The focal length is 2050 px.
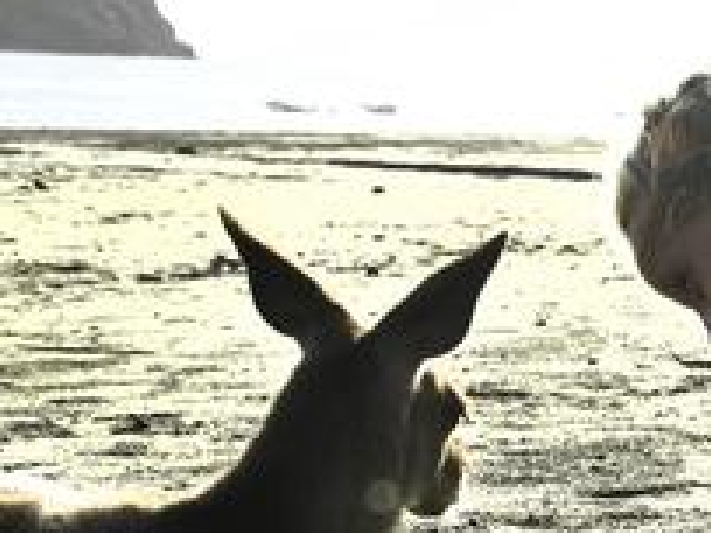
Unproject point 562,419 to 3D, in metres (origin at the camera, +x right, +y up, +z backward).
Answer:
(0.75, -0.55, -7.46)

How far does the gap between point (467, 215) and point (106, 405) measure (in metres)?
11.3

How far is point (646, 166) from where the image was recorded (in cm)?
363

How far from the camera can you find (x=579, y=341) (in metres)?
9.65

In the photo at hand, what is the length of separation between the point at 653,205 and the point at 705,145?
0.17m

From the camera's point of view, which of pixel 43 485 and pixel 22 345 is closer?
pixel 43 485

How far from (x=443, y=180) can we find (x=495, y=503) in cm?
1948

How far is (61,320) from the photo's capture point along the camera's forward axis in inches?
435

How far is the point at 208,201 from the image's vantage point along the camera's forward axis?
21325 millimetres

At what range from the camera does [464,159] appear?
30797 millimetres

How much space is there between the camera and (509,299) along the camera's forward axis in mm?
11577

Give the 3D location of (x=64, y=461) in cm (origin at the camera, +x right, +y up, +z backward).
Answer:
(-93, -62, -678)

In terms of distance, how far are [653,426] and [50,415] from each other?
224cm

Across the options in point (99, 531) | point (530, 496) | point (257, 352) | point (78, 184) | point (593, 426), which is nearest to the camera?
point (99, 531)

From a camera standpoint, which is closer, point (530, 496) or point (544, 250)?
point (530, 496)

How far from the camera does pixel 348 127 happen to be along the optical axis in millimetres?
46996

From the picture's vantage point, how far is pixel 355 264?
1415 centimetres

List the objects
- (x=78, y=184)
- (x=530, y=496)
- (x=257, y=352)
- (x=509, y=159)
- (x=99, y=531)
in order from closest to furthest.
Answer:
(x=99, y=531), (x=530, y=496), (x=257, y=352), (x=78, y=184), (x=509, y=159)

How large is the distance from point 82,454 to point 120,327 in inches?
150

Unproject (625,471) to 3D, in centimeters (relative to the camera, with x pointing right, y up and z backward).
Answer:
(84, -64, -640)

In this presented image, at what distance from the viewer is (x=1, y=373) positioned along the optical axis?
9035 mm

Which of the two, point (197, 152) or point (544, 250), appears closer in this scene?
point (544, 250)

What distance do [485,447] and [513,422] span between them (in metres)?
0.58
